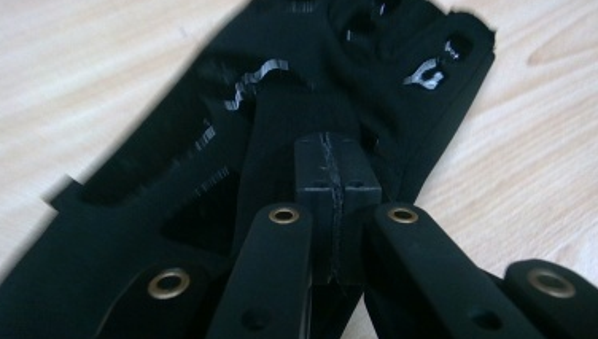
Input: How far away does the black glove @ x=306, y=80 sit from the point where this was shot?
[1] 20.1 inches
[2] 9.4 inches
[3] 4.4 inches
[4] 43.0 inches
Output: 3
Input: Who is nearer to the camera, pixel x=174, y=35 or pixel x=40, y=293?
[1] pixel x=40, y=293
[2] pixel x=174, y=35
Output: 1
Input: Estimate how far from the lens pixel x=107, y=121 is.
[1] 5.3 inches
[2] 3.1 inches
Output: 1
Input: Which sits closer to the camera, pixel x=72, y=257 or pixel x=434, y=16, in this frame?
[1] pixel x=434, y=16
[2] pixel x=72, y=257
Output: 2
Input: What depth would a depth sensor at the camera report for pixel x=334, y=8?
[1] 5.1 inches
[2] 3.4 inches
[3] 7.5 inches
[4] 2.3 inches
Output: 1
